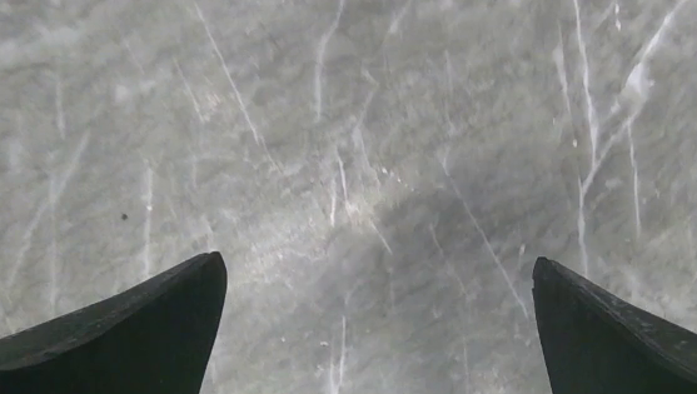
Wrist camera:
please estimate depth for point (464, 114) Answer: 11.1 inches
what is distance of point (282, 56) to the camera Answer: 11.6 inches
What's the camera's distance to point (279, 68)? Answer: 11.6 inches
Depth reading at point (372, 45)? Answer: 11.4 inches
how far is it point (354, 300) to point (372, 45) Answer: 5.4 inches
